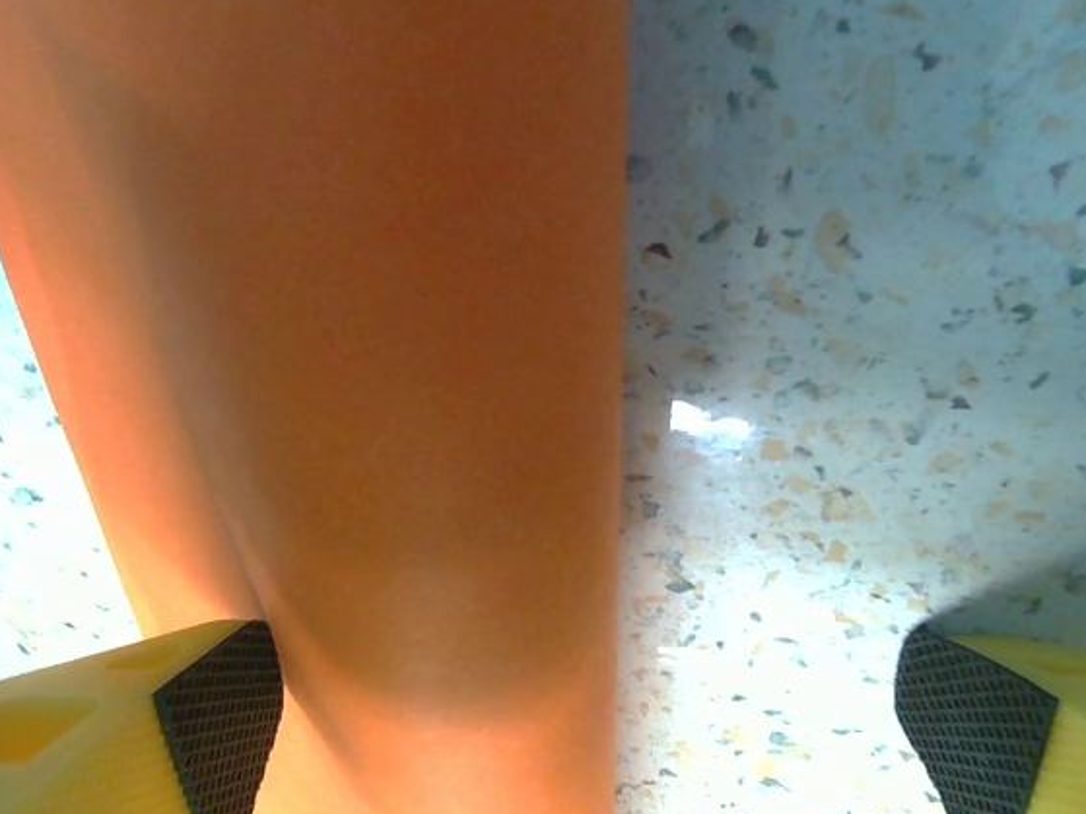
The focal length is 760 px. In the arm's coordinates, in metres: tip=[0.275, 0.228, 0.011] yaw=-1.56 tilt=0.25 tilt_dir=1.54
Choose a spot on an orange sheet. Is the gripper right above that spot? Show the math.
Orange sheet: pixel (296, 148)
Where the gripper would land: (610, 627)
Gap right in the image ≈ -0.030 m
Gap up in the image ≈ 0.060 m
Image right, in the arm's axes = (cos(yaw), sin(yaw)) = (cos(-1.56), sin(-1.56)) = (0.011, -1.000)
Image up, in the arm's axes = (-sin(yaw), cos(yaw)) = (1.000, 0.011)
Move = gap right × image right + gap up × image up = -0.030 × (0.011, -1.000) + 0.060 × (1.000, 0.011) = (0.060, 0.031) m
Goal = tip + move = (0.275, 0.228) + (0.060, 0.031) = (0.335, 0.259) m
Length of the move = √(0.060² + 0.031²) = 0.068 m
Lined up (within 0.02 m)? 0.068 ≥ 0.02, so no
